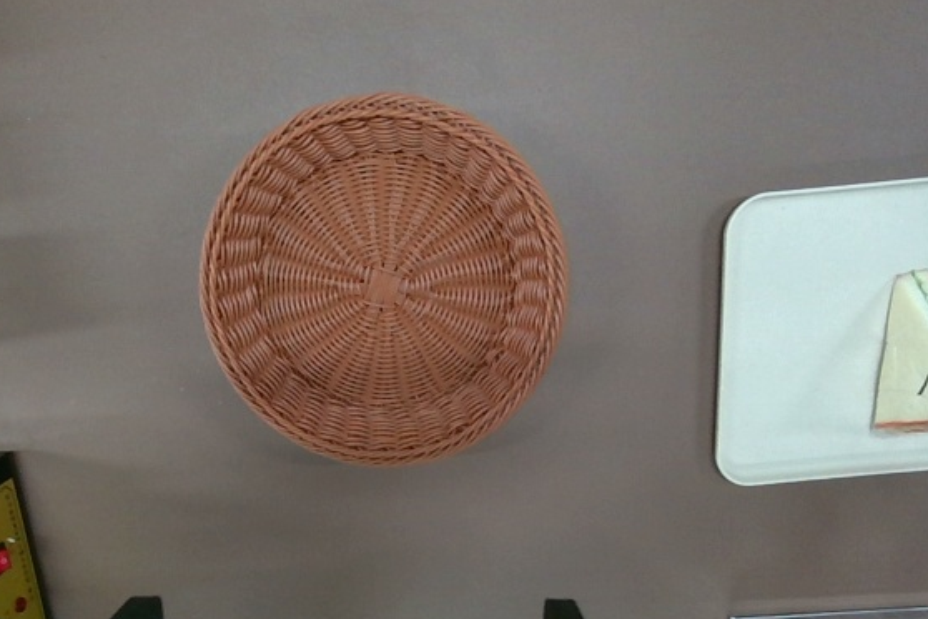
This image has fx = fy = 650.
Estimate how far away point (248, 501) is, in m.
0.627
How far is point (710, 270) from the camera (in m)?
0.564
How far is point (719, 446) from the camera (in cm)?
60.5
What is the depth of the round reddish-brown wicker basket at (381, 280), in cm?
51.5
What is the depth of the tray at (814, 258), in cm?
59.6
